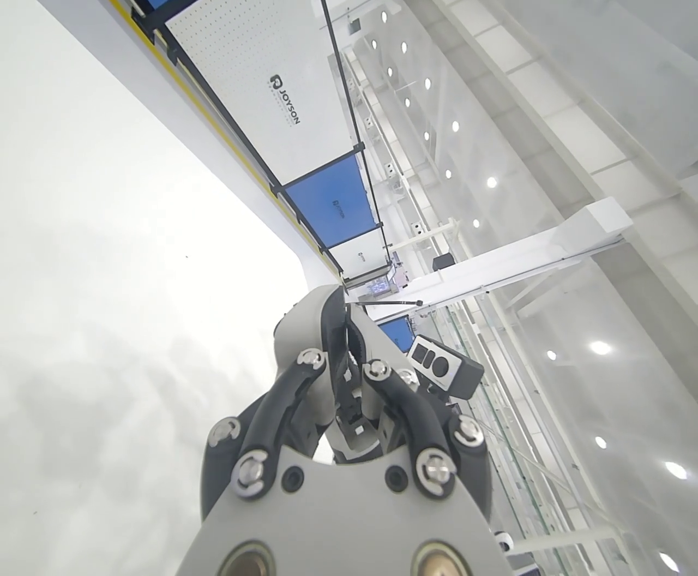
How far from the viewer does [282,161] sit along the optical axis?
2.248 meters

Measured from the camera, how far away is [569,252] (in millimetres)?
3152

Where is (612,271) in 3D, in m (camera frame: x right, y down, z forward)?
(3.368, -0.418, 2.995)

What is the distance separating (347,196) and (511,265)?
2.653m

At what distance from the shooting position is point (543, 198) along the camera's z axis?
11.833 ft

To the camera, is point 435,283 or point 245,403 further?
point 435,283

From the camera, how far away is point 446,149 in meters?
5.083

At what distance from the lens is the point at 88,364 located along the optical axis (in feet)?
0.585

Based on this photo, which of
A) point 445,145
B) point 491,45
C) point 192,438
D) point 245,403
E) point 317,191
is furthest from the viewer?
point 445,145

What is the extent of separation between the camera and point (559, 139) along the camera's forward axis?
2976 mm

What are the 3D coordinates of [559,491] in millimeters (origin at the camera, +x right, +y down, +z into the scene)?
(3962, 3452, 4350)

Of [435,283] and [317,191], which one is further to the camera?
[435,283]

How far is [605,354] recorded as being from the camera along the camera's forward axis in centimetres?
330.9

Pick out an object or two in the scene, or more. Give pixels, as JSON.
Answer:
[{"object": "tie", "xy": [390, 300]}]

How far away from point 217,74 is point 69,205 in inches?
81.33

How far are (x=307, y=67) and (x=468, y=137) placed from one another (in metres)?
4.096

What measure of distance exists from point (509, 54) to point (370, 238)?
10.265 ft

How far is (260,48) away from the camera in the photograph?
149.0 cm
